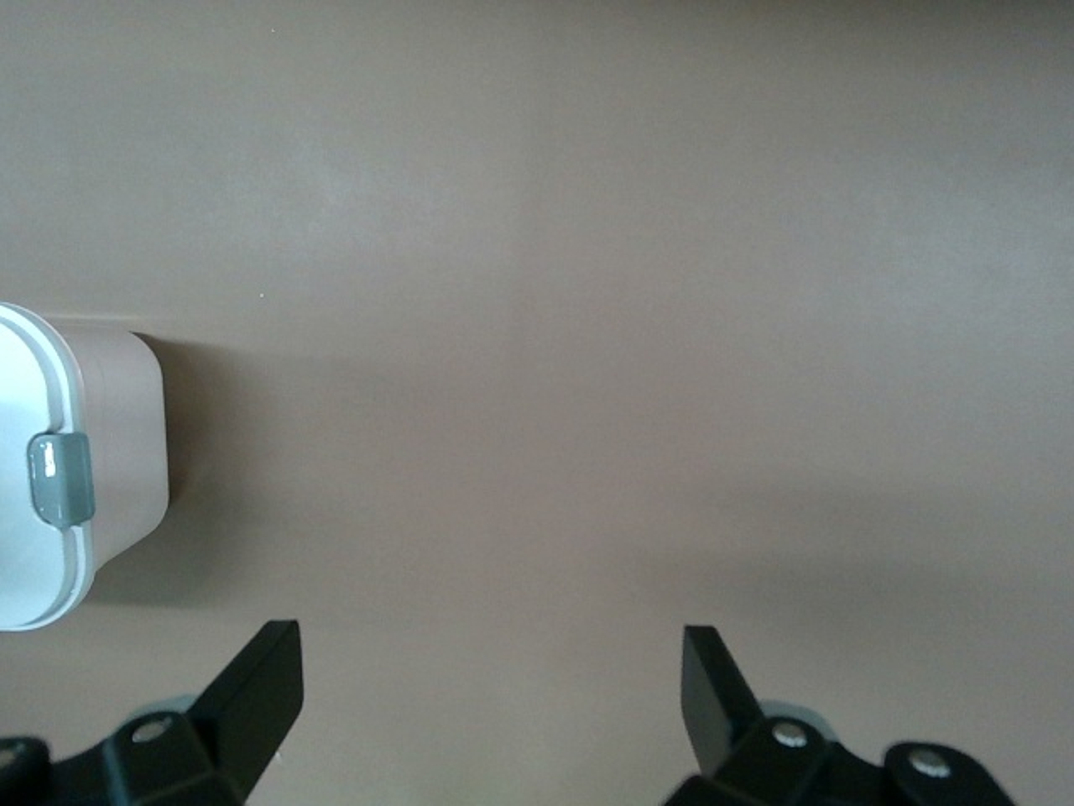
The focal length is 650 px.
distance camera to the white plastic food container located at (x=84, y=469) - 411 mm
